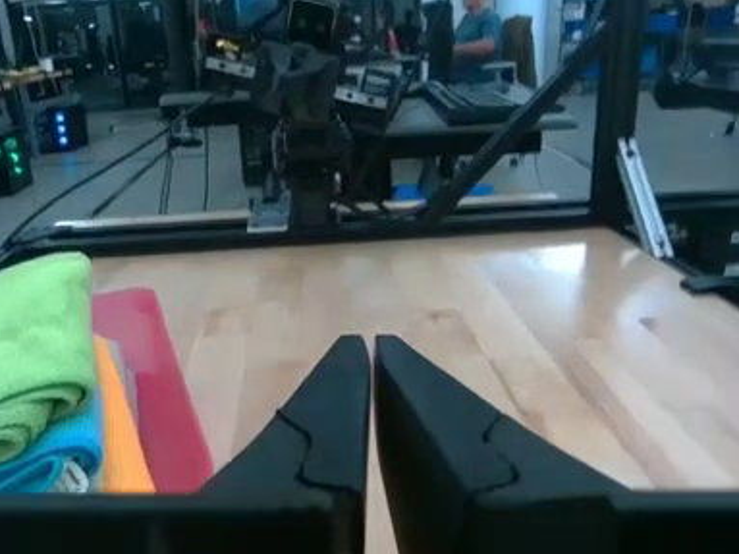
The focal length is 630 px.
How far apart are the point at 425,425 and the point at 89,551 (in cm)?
4.6

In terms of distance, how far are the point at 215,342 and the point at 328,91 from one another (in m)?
0.245

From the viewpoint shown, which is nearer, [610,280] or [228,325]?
[228,325]

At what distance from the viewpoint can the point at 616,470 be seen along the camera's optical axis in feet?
1.233

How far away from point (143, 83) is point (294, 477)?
5.134 metres

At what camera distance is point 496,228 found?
78.5 cm

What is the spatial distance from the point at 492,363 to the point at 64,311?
0.315 meters

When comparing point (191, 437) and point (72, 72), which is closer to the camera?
point (191, 437)

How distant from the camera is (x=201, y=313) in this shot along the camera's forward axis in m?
0.589

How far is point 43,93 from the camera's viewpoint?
4.528 metres

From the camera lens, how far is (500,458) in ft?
0.216

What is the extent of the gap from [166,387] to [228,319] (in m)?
0.188

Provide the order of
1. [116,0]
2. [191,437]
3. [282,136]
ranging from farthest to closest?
[116,0] > [282,136] > [191,437]

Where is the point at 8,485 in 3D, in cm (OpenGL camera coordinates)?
(-14.3, -8.3, -23.6)

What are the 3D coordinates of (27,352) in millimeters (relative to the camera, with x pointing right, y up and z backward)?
(-158, -35, -275)

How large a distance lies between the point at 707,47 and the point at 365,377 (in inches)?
40.81

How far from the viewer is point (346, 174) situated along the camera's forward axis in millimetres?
772

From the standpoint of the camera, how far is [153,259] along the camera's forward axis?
0.736 m

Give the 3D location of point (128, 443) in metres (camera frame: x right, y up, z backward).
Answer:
(-0.124, -0.085, -0.311)

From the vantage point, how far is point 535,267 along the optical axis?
0.679 m

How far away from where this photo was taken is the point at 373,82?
57.6cm

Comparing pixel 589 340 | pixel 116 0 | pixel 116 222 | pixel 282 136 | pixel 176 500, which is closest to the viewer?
pixel 176 500

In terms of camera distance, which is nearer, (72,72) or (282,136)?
(282,136)
